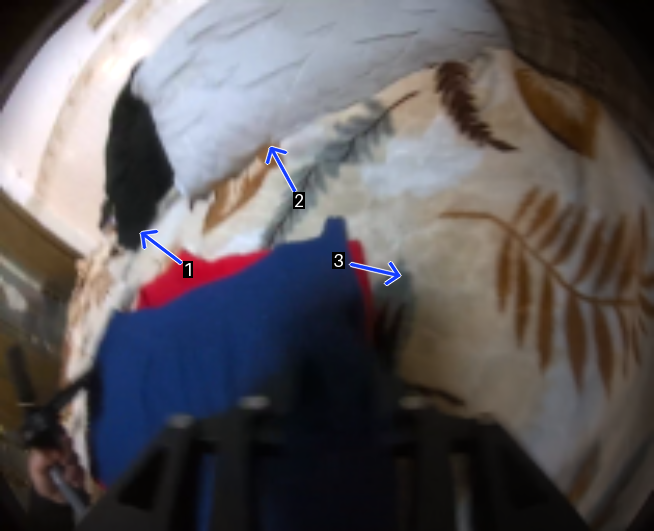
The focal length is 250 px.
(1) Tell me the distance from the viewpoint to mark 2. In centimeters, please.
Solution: 26.0 cm
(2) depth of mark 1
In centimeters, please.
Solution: 40.3 cm
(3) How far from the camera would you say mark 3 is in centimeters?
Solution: 14.5 cm
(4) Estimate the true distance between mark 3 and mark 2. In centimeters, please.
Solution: 22.5 cm
